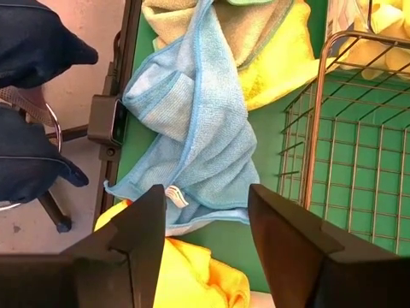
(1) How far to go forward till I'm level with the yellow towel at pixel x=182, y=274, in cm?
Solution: Around 11.1 cm
